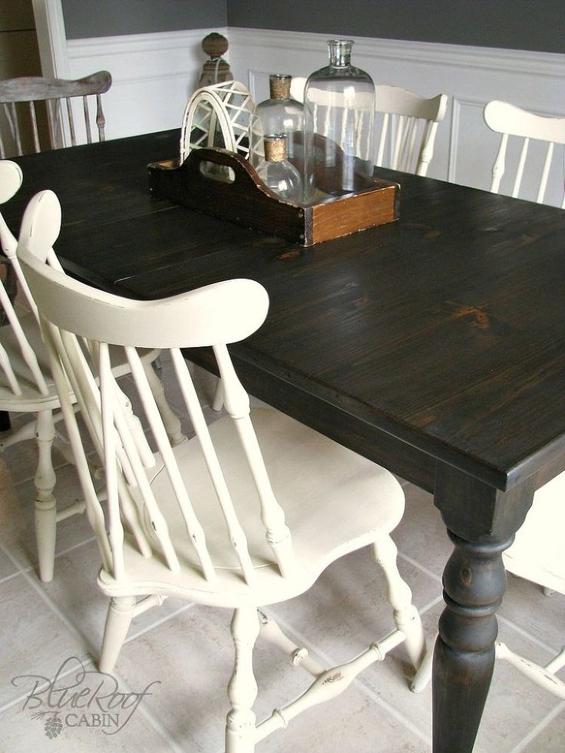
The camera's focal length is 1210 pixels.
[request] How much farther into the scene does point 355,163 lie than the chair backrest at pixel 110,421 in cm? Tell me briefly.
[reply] Roughly 60 centimeters.
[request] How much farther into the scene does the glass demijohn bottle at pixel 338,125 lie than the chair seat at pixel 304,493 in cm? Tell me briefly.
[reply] Roughly 35 centimeters.
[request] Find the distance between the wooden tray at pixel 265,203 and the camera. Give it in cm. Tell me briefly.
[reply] The depth is 212 centimeters.
